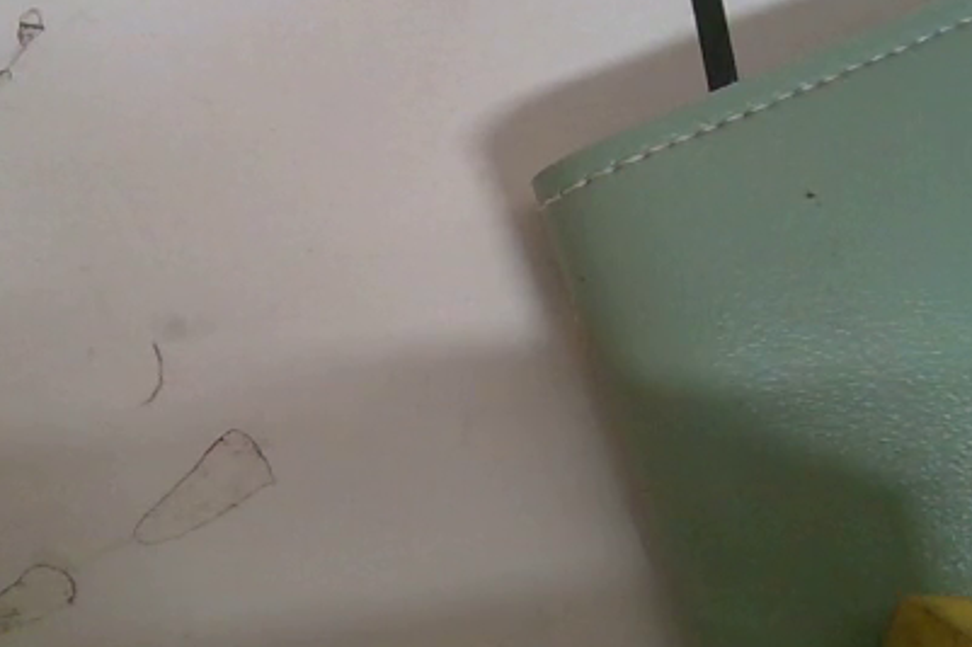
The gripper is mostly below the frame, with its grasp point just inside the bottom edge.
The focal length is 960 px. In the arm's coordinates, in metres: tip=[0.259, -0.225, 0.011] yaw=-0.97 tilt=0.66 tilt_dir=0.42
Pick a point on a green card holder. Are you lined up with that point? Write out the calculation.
Green card holder: at (868, 279)
Spot straight below the gripper: (398, 630)
Offset right in the picture ~ 0.047 m
Offset up in the picture ~ 0.036 m
Picture right, in the arm's axes = (cos(yaw), sin(yaw)) = (cos(-0.97), sin(-0.97)) = (0.565, -0.825)
Picture up, in the arm's axes = (-sin(yaw), cos(yaw)) = (0.825, 0.565)
Move = offset right * picture right + offset up * picture up = 0.047 * (0.565, -0.825) + 0.036 * (0.825, 0.565) = (0.056, -0.018) m
New position = tip + move = (0.259, -0.225) + (0.056, -0.018) = (0.315, -0.243) m
Distance to move = sqrt(0.056**2 + (-0.018)**2) = 0.059 m
Lined up (within 0.02 m)? 0.059 >= 0.02, so no
